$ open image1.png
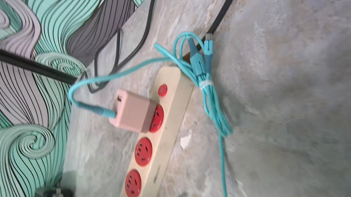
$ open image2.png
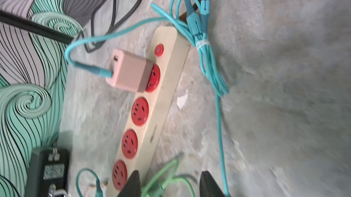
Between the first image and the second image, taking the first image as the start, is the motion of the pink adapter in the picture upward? yes
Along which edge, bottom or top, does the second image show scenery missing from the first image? bottom
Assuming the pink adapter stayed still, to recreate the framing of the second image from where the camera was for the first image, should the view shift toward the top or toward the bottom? toward the bottom
